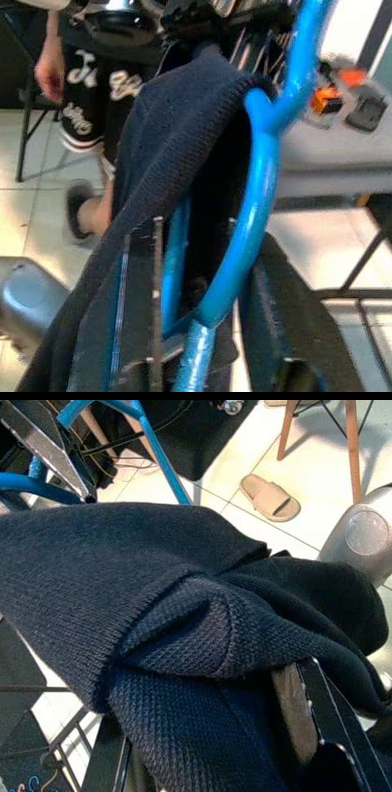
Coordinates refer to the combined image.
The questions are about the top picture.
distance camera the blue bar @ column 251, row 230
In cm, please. Roughly 8.3 centimetres from the viewpoint.
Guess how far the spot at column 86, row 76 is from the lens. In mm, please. Its depth is about 775 millimetres.
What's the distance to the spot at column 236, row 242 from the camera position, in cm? Approximately 8.3 centimetres.
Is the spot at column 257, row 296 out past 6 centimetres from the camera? yep
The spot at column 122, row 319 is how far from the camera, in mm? It's roughly 72 millimetres from the lens.
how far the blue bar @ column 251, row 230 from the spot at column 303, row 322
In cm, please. Approximately 1.9 centimetres.
